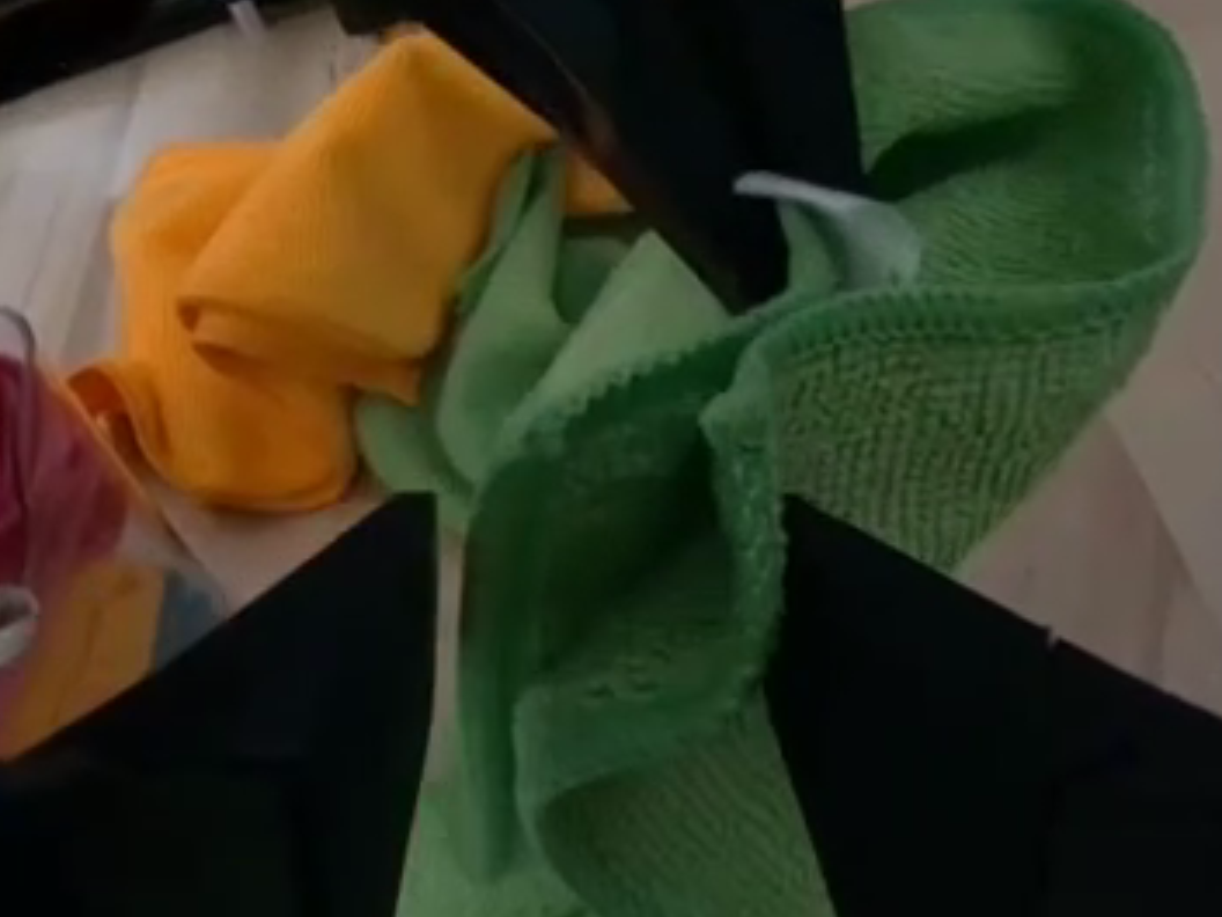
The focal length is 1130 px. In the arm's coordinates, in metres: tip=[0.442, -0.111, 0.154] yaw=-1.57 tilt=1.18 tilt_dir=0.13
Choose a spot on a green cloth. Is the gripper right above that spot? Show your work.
Green cloth: at (616, 432)
Where the gripper would land: (615, 557)
Error right in the image ~ 0.003 m
Error up in the image ~ 0.007 m
Image right, in the arm's axes = (cos(yaw), sin(yaw)) = (cos(-1.57), sin(-1.57)) = (0.001, -1.000)
Image up, in the arm's axes = (-sin(yaw), cos(yaw)) = (1.000, 0.001)
Move = error right * image right + error up * image up = 0.003 * (0.001, -1.000) + 0.007 * (1.000, 0.001) = (0.007, -0.003) m
New position = tip + move = (0.442, -0.111) + (0.007, -0.003) = (0.449, -0.114) m
Length of the move = sqrt(0.007**2 + (-0.003)**2) = 0.008 m
Lined up (within 0.02 m)? 0.008 < 0.02, so yes
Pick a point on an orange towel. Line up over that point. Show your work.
Orange towel: at (300, 241)
Where the gripper would land: (615, 557)
Error right in the image ~ -0.091 m
Error up in the image ~ 0.169 m
Image right, in the arm's axes = (cos(yaw), sin(yaw)) = (cos(-1.57), sin(-1.57)) = (0.001, -1.000)
Image up, in the arm's axes = (-sin(yaw), cos(yaw)) = (1.000, 0.001)
Move = error right * image right + error up * image up = -0.091 * (0.001, -1.000) + 0.169 * (1.000, 0.001) = (0.169, 0.091) m
New position = tip + move = (0.442, -0.111) + (0.169, 0.091) = (0.611, -0.020) m
Length of the move = sqrt(0.169**2 + 0.091**2) = 0.192 m
Lined up to begin with (within 0.02 m)? 0.192 >= 0.02, so no
